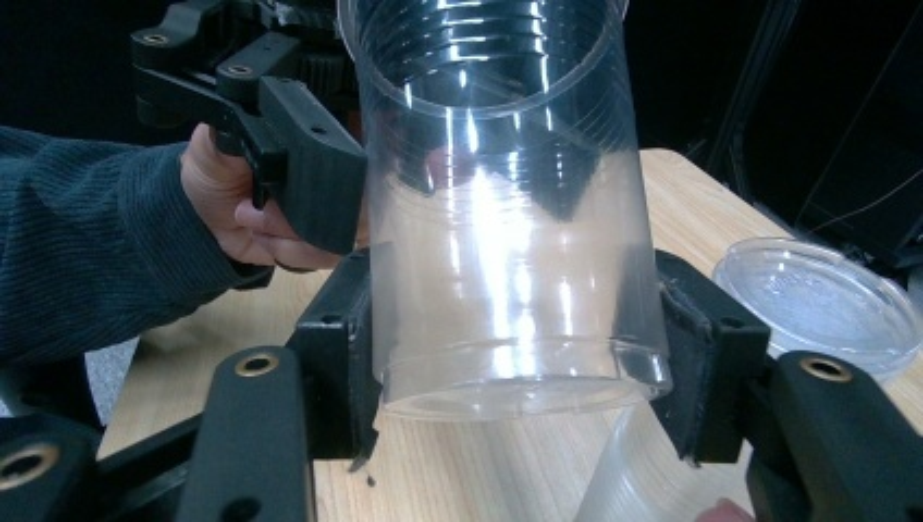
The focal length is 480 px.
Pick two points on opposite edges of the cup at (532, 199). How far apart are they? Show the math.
Real span ≈ 5.0 cm
Endpoints: (371, 215), (644, 188)
Span in pixels = √((644 − 371)² + (215 − 188)²) = 274 px
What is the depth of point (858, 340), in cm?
11.6
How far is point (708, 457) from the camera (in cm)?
8.2
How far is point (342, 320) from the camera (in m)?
0.08
